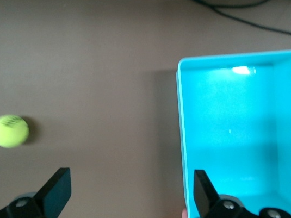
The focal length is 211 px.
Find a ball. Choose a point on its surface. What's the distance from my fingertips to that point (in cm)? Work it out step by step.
Where the fingertips would meet: at (133, 174), depth ≈ 16.4 cm
Ball: at (9, 131), depth ≈ 42.7 cm
Forward = object depth − fingertip depth = 42.7 − 16.4 = 26.3 cm
Right of the fingertips ≈ -27.2 cm
Down from the fingertips ≈ 0.9 cm
Total distance = √(forward² + right² + down²) = √(26.3² + (-27.2)² + 0.9²) = 37.8 cm
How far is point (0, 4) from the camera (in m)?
0.464
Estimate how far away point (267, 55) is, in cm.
38.1
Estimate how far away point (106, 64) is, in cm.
47.0
